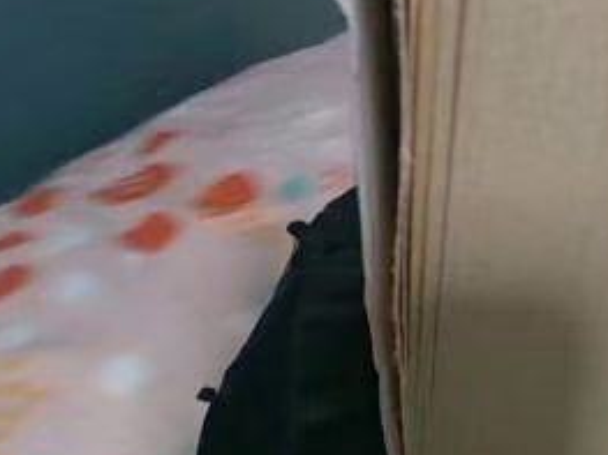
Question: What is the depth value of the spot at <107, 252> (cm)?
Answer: 42.8 centimetres

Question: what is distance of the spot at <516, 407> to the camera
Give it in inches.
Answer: 2.5 inches

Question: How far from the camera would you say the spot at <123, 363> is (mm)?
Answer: 374 millimetres

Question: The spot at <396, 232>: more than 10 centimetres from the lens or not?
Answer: no

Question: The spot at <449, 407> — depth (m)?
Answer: 0.063 metres

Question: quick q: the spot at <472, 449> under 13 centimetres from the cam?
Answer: yes

